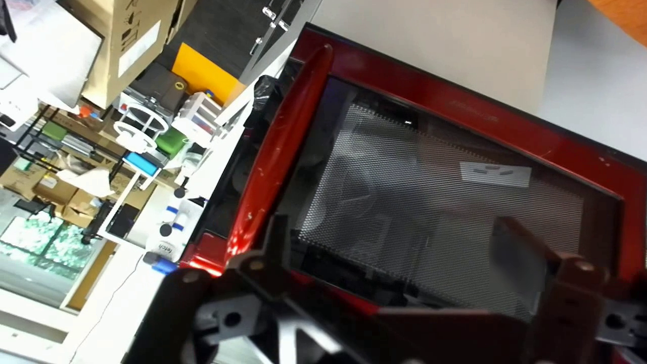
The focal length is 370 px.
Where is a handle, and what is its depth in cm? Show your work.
Location: (295, 112)
Edges: (261, 146), (294, 160)
Span in pixels = √((294 − 261)² + (160 − 146)²) = 36 px
Physical span ≈ 2.8 cm
Distance = focal length × physical span / span in pixels = 370 × 2.8 / 36 = 28.8 cm
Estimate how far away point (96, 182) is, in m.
3.026
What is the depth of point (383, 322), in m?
0.086
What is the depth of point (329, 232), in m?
0.327
